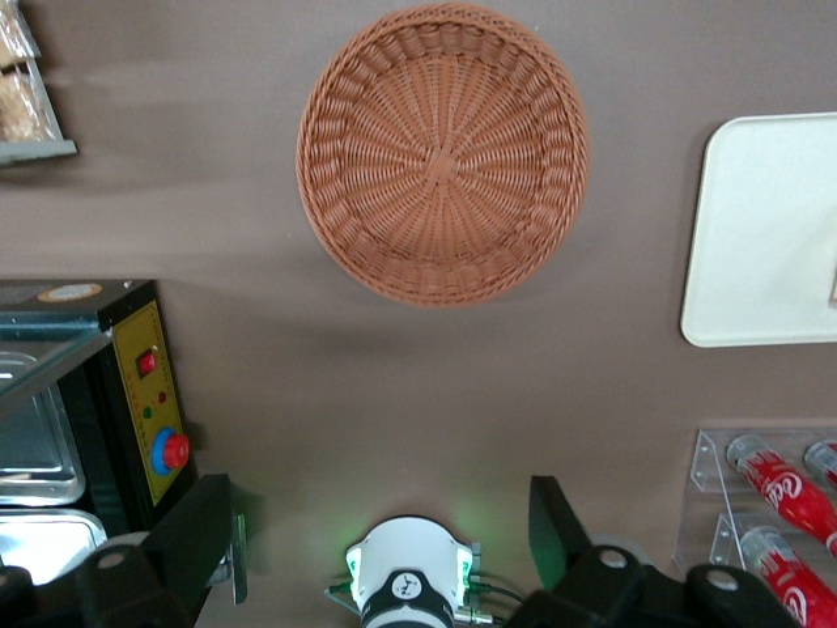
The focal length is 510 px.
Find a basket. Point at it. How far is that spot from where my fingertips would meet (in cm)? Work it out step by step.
Where the fingertips would meet: pixel (384, 483), depth ≈ 16.3 cm
Basket: pixel (442, 143), depth ≈ 54.3 cm
Ahead = object depth - fingertip depth = 54.3 - 16.3 = 38.0 cm
Right of the fingertips ≈ 3.4 cm
Down from the fingertips ≈ -24.3 cm
Total distance = √(ahead² + right² + down²) = √(38.0² + 3.4² + (-24.3)²) = 45.2 cm
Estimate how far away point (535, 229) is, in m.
0.552
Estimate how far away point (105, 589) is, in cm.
9.5
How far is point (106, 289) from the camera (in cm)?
56.7
